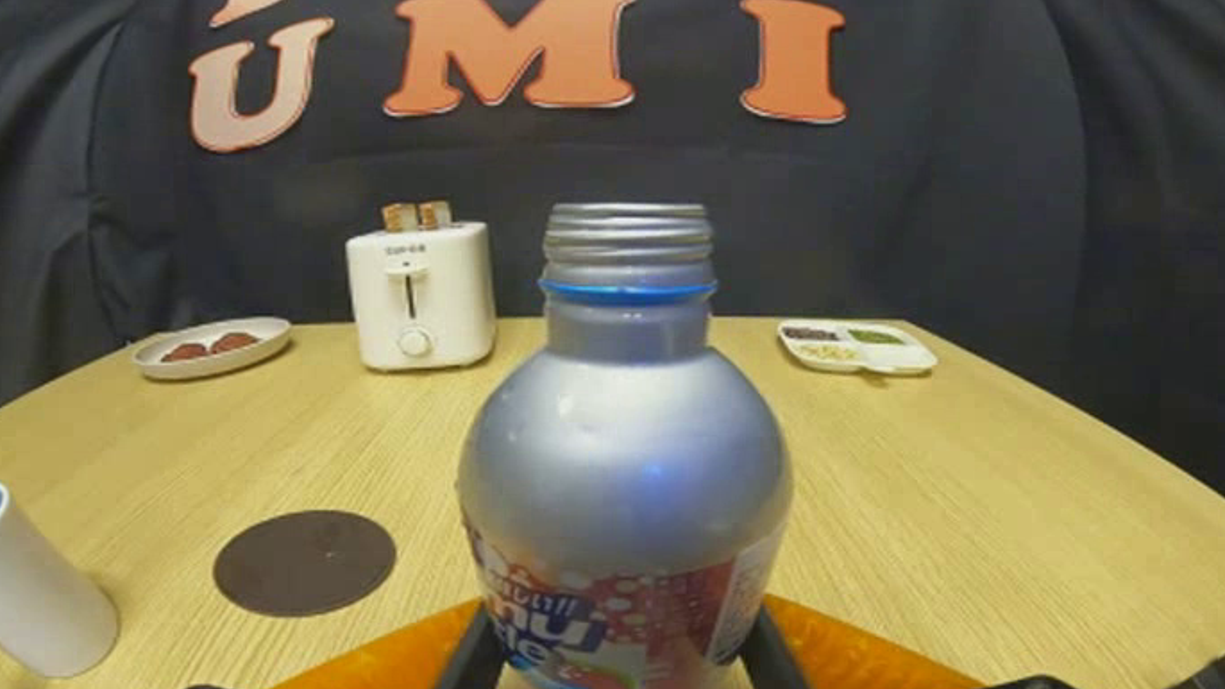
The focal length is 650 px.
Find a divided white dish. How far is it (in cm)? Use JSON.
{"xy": [857, 348], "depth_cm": 53.5}
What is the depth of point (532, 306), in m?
0.762
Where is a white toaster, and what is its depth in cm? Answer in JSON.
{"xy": [419, 294], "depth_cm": 45.4}
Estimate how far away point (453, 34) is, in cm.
55.4
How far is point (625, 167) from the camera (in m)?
0.679
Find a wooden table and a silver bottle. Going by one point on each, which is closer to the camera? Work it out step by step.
Wooden table: at (1018, 523), depth: about 26.9 cm
Silver bottle: at (625, 487), depth: about 9.5 cm
Depths: 9.5 < 26.9
Closer: silver bottle
